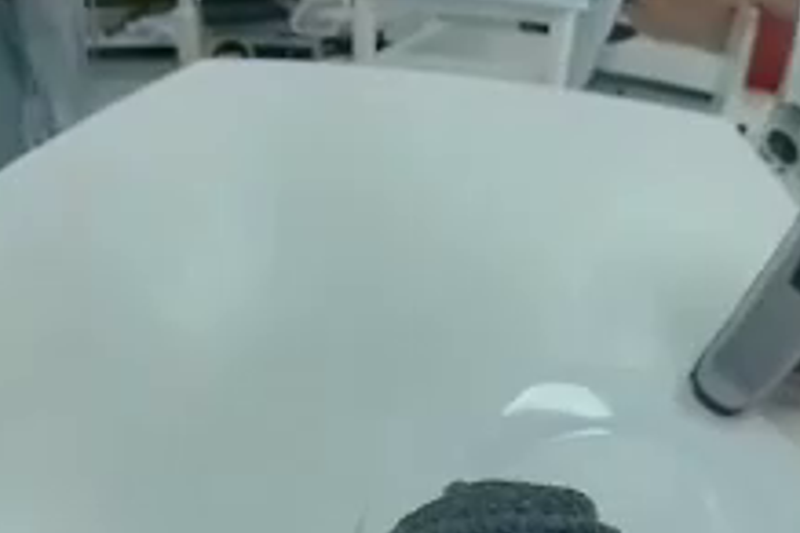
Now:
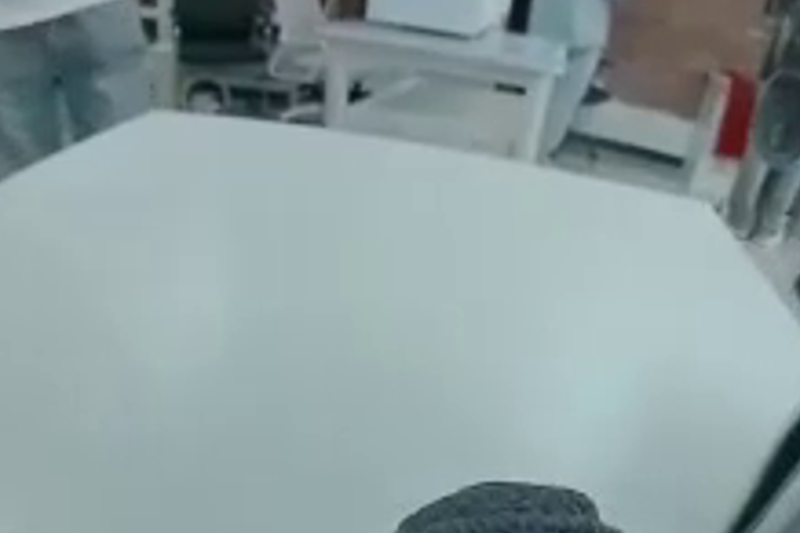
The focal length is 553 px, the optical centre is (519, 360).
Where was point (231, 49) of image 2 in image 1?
[254, 8]
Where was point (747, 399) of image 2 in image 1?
[753, 274]
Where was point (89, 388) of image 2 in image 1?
[186, 268]
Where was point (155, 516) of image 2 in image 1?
[252, 353]
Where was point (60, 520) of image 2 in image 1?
[172, 359]
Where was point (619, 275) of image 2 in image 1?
[638, 176]
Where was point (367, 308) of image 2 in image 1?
[415, 203]
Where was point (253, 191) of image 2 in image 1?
[305, 119]
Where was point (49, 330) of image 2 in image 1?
[143, 230]
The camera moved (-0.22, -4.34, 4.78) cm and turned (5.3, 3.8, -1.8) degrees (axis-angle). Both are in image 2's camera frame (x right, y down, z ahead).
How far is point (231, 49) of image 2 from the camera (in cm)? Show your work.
Same point in image 1: (254, 8)
Lens distortion: too large to triangulate
Estimated depth ~ 308.1 cm
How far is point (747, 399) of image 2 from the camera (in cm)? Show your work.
Same point in image 1: (753, 274)
Lens distortion: too large to triangulate
Estimated depth ~ 31.7 cm
